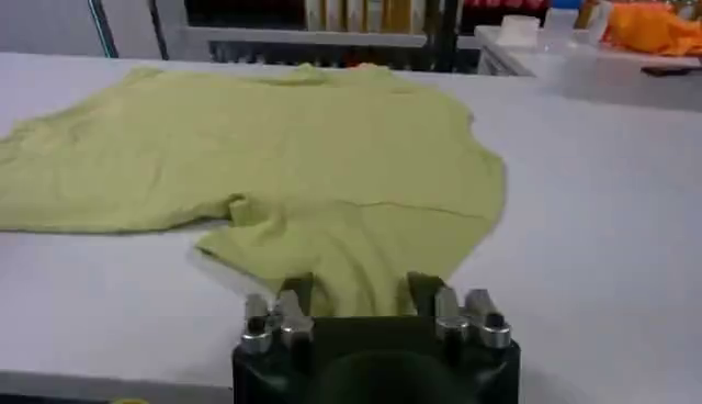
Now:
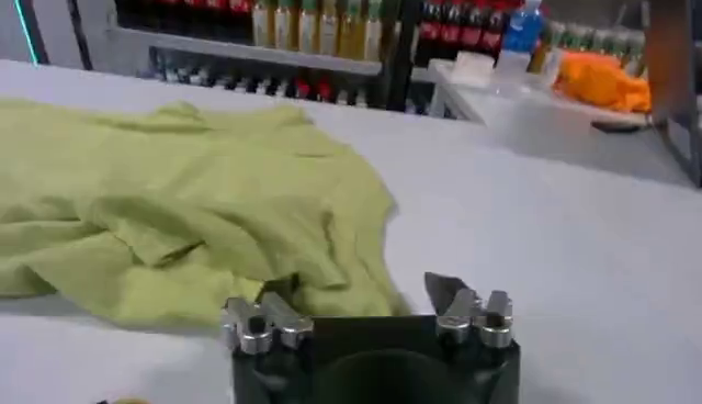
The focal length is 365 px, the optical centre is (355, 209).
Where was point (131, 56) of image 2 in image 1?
[198, 51]
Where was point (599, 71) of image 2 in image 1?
[650, 18]
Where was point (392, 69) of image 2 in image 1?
[437, 40]
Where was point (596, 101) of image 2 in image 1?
[646, 48]
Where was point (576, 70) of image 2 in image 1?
[625, 19]
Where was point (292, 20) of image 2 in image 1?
[341, 2]
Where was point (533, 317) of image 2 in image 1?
[596, 202]
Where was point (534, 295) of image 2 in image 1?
[596, 190]
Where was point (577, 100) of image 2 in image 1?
[626, 49]
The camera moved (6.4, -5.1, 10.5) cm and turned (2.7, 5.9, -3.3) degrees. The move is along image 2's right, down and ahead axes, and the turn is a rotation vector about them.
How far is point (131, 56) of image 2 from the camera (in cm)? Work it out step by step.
Match in image 1: (198, 51)
Lens distortion: small
With the camera's turn undone = (198, 51) rotated by (-2.7, -5.9, 3.3) degrees = (164, 54)
Parallax in x = 164 - 131 = 33 px
Pixels from centre = 164 - 355 = -191 px
Depth = (focal length · move right - pixels from centre · move ahead) / parallax = (365 · 6.4 - (-191) · 10.5) / 33 = (2336 - (-2005.5)) / 33 = 4341.5 / 33 = 131.6 cm
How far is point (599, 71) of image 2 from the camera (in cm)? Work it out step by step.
Match in image 1: (650, 18)
Lens distortion: small
With the camera's turn undone = (650, 18) rotated by (-2.7, -5.9, 3.3) degrees = (596, 67)
Parallax in y = 67 - 71 = -4 px, too small to triangulate
Depth ≈ 81.9 cm
